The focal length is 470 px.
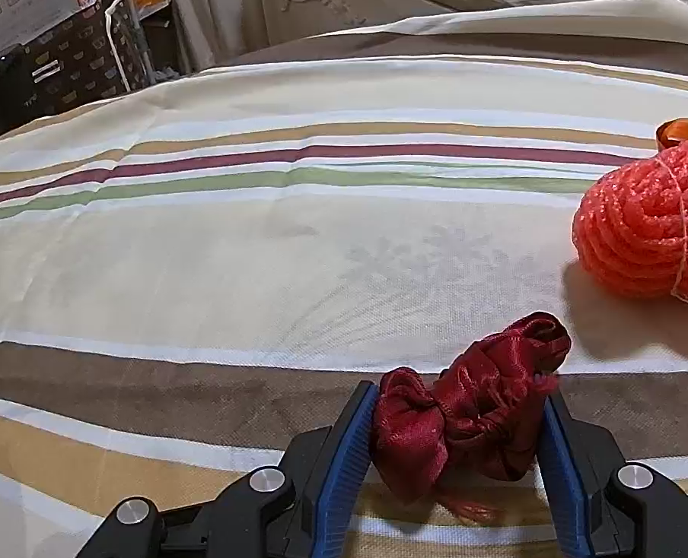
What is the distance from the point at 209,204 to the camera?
0.711 feet

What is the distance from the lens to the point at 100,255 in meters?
0.208

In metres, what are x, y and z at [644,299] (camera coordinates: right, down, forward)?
(0.106, 0.008, 0.142)

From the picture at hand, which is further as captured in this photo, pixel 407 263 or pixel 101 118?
pixel 101 118

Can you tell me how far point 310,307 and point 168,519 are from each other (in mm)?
98

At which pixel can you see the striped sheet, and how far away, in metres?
[220, 236], 0.200 metres

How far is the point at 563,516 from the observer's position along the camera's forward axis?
0.237ft

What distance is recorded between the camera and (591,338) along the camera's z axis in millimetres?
136

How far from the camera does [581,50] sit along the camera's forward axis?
10.82 inches

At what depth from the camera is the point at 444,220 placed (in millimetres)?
184

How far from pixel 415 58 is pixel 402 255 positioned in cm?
18.1

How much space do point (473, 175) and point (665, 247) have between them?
0.332ft

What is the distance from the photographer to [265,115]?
26.6 centimetres

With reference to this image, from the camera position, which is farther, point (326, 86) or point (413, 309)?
point (326, 86)

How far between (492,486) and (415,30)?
0.316m

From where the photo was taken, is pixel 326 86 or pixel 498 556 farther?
pixel 326 86

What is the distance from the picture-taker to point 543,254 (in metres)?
0.164

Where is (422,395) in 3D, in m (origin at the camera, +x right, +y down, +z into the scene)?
(0.019, 0.029, 0.112)
